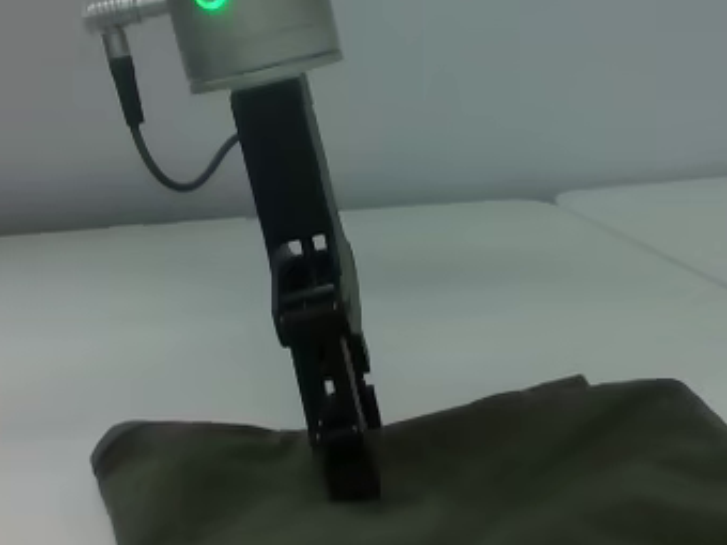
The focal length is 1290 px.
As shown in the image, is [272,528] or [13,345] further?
[13,345]

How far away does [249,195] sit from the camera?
0.861 metres

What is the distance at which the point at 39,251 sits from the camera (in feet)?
2.538

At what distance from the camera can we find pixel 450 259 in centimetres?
77.6

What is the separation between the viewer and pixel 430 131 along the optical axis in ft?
2.910

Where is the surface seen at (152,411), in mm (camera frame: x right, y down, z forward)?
(-89, 59, 557)

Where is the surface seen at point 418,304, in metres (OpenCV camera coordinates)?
(0.029, 0.017, 0.694)

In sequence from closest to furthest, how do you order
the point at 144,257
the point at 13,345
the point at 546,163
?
the point at 13,345, the point at 144,257, the point at 546,163

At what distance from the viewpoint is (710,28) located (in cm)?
93.3

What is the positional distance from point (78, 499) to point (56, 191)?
37.2 cm

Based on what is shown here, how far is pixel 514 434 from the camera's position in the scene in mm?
517

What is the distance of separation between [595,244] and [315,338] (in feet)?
1.280

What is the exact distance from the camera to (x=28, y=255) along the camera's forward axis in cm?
76.8

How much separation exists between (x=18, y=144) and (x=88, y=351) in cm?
22.6

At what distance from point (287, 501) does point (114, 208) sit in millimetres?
412

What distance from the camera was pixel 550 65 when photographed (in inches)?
35.39

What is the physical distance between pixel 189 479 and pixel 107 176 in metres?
0.396

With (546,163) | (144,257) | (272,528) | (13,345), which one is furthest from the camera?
(546,163)

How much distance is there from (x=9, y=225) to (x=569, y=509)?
1.532 feet

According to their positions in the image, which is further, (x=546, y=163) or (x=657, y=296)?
(x=546, y=163)

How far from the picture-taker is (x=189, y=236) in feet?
2.656

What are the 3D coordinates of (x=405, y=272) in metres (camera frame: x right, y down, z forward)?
(0.024, 0.000, 0.751)

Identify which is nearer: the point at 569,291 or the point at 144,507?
the point at 144,507
